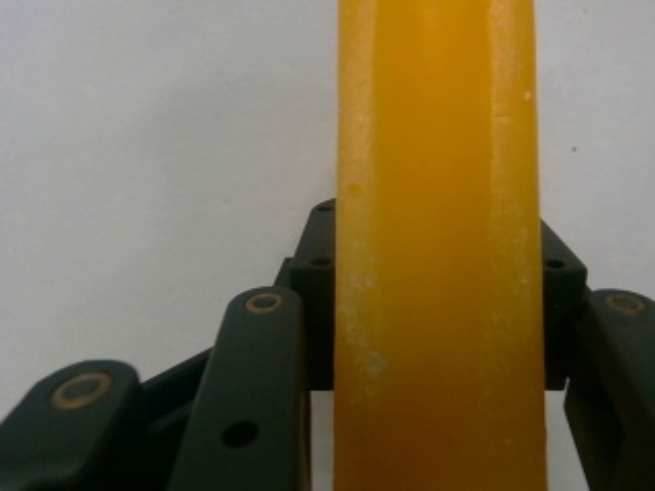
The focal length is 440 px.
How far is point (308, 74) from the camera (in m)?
0.13
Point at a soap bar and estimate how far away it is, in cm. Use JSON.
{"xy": [437, 363], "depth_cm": 7.0}
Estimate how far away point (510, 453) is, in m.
0.07
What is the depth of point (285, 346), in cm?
6.6
